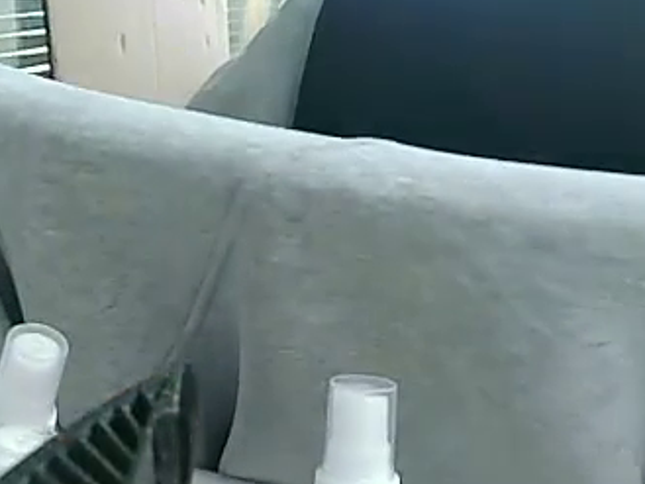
Question: What's the camera depth reading for point 626,424? Give it in centimetres.
Answer: around 36.6 cm

Question: Could you tell me how far apart point 604,202 and point 553,194 really are? Give it in centimetres.
Answer: around 1.8 cm

Question: Now find how far point 310,367 is from point 604,439. Give it in centimetres.
Answer: around 12.6 cm

Question: How much distance separates the camera from point 604,202? Give it in centimetres.
Answer: around 33.5 cm

Question: Guess how far point 508,318 is from the lens. Give it in centimetres.
Answer: around 35.8 cm

